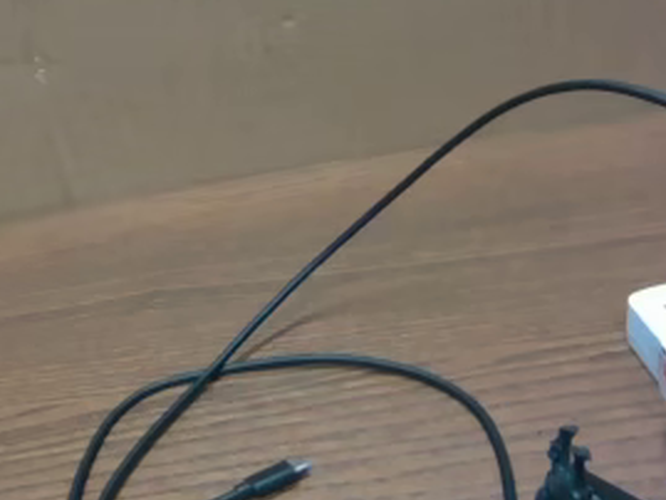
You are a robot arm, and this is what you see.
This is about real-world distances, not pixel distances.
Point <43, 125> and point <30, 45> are 0.063 metres apart.
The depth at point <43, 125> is 0.600 metres.
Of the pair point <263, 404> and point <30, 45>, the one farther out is point <30, 45>.
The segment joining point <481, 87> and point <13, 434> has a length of 0.411 metres.
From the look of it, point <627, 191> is 0.538 metres from the camera.
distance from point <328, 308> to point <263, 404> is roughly 0.084 metres
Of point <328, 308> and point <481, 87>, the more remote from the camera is point <481, 87>.
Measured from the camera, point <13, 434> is 0.393 metres away.
